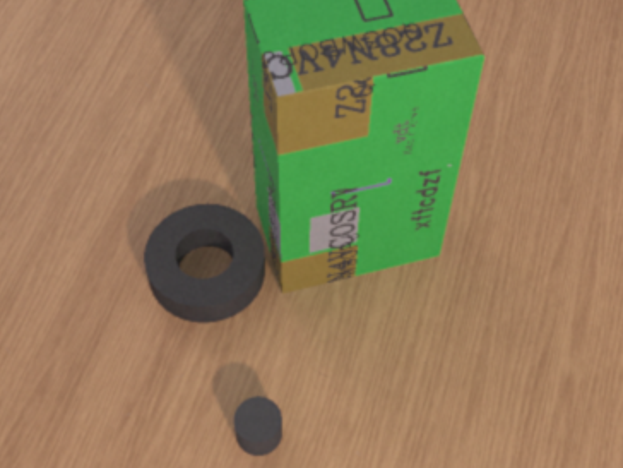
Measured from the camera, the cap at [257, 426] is 50 centimetres away.
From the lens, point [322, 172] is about 47 centimetres away.
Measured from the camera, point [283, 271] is 54 centimetres away.
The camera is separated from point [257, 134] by 51 centimetres.
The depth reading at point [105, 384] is 53 centimetres.
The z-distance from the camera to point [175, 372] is 53 centimetres.
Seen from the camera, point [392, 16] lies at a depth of 44 centimetres.
